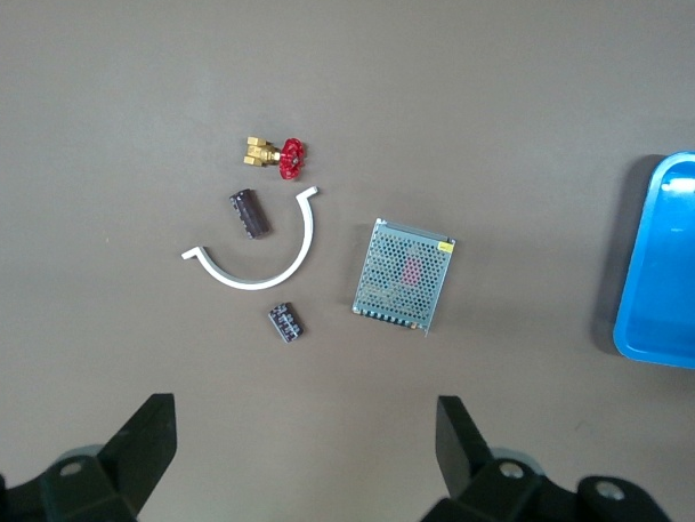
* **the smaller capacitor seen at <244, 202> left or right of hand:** Left
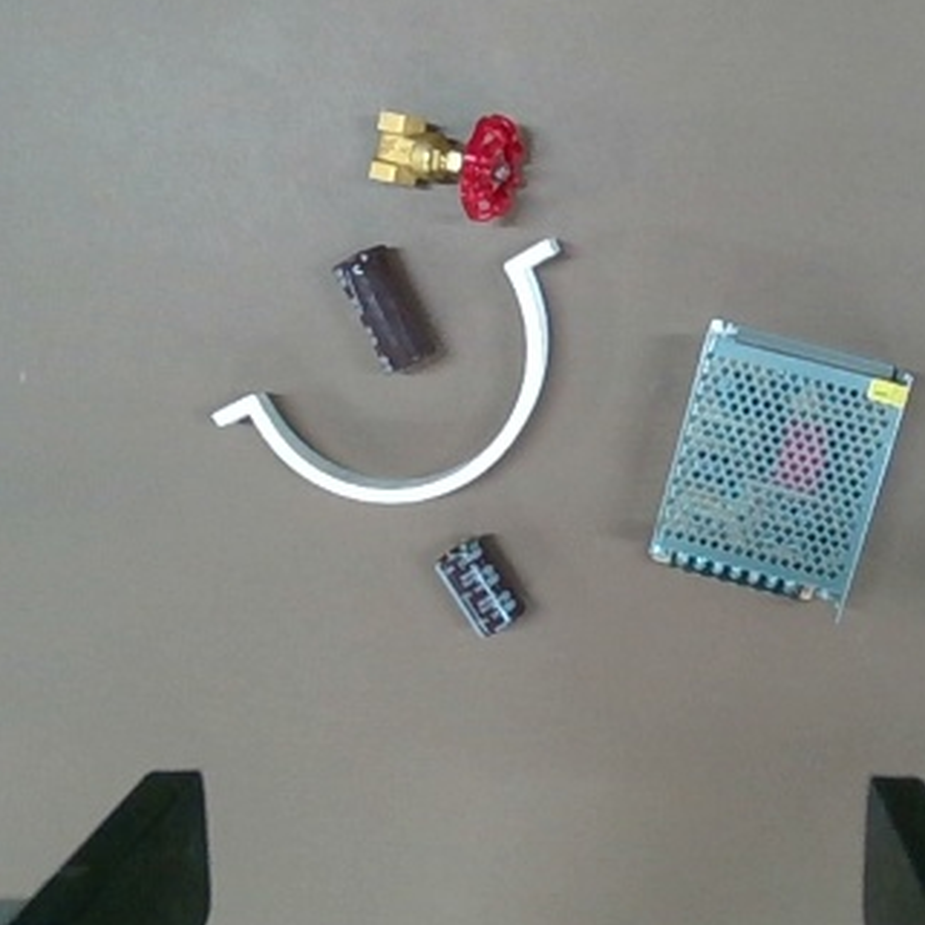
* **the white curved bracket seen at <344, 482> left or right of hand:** Left
